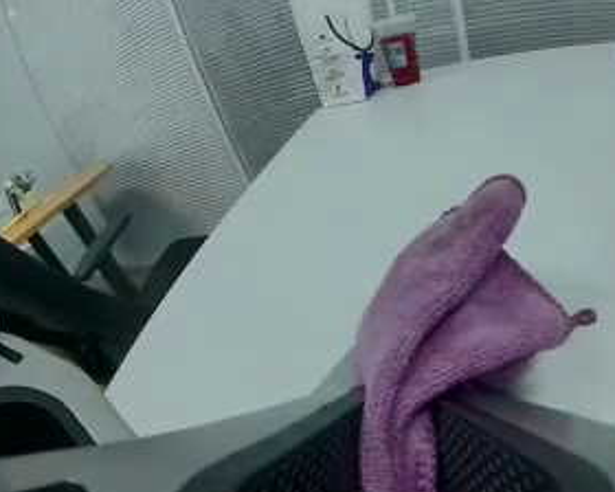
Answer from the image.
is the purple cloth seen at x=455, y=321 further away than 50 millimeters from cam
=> yes
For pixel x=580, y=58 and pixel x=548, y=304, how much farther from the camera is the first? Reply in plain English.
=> Depth-wise, pixel x=580, y=58 exceeds pixel x=548, y=304 by 379 millimeters.
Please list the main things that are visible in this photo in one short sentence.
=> The photo shows a cloth held in a gripper, a white table, a white bag or box with a printed design, a red container, a wooden-topped desk, a small plant and black chair parts.
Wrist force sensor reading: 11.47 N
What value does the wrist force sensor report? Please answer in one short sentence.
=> The wrist force sensor reports 11.47 N.
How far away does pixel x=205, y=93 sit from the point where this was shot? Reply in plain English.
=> Pixel x=205, y=93 is at a depth of 1497 millimeters.
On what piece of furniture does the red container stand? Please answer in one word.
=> Table
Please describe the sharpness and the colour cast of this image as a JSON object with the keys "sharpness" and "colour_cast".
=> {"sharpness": "somewhat soft", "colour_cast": "cool greenish"}
